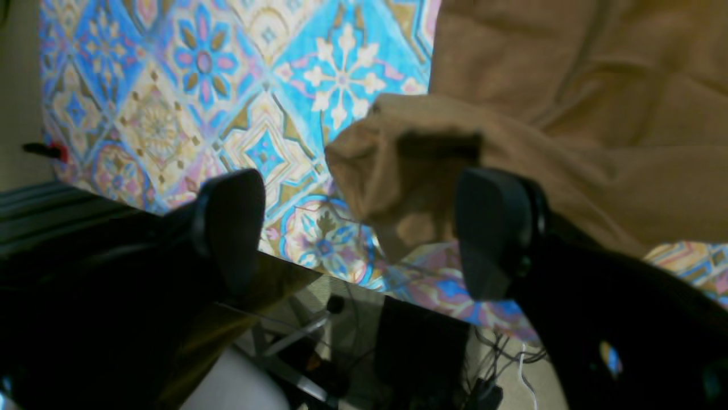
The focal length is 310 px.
From the camera, how far is the surface at 331,305? Reply in plain English. Answer: It's roughly 1.292 m from the lens.
Judging by depth only, is the surface at 507,237 nearer to the viewer than the surface at 335,55? Answer: yes
What's the extra depth of the surface at 671,193 beyond the surface at 544,224? Reply in plain English. Answer: Roughly 0.073 m farther from the camera.
Which is the more distant of the surface at 710,179 and the surface at 350,351? Reply in plain English. Answer: The surface at 350,351 lies farther out.
